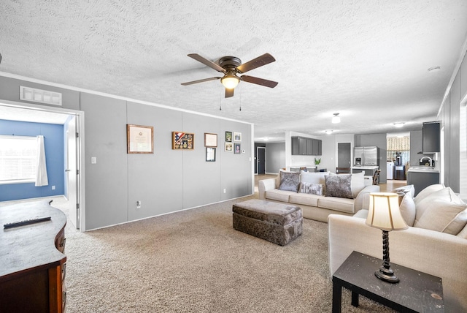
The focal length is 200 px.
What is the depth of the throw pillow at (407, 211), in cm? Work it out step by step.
Edges: (406, 193), (410, 226)
Physical span ≈ 31.2 cm
Apparent span = √((410 - 406)² + (226 - 193)²) = 33 px
Distance = focal length · physical span / apparent span = 200 · 31.2 / 33 = 189.1 cm
